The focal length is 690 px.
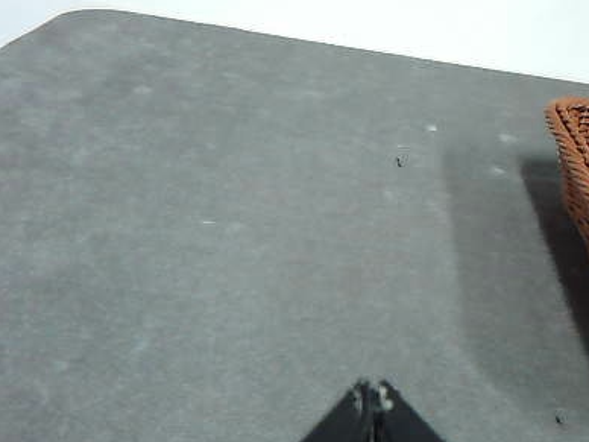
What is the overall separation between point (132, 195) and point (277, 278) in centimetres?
11.4

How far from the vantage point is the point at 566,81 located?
730 millimetres

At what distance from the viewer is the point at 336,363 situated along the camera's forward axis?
12.20 inches

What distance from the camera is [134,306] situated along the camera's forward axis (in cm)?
33.4

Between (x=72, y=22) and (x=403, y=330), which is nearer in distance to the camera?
(x=403, y=330)

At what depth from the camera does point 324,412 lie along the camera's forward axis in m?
0.283

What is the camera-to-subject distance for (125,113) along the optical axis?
526mm

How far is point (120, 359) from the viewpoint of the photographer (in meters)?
0.302

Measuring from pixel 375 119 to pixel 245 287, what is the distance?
0.264 m

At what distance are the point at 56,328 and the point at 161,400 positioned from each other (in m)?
0.065

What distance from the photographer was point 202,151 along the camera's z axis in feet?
1.592

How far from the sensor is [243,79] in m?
0.623

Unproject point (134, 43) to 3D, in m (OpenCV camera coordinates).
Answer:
(-0.146, -0.164, 0.676)

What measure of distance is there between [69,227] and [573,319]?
0.275 meters

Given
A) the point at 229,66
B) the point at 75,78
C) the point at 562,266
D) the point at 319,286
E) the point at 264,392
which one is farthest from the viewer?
the point at 229,66

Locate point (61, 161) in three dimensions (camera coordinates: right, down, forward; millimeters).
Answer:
(-143, -36, 451)

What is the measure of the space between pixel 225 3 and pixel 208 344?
1.628ft

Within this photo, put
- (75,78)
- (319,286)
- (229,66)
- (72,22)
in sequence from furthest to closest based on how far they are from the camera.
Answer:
1. (72,22)
2. (229,66)
3. (75,78)
4. (319,286)

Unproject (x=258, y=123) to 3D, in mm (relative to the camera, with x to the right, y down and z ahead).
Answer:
(-27, -74, 539)

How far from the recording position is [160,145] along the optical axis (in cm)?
48.8

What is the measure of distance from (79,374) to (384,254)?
17.8cm

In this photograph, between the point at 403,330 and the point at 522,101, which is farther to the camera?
the point at 522,101

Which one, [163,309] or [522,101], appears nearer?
[163,309]
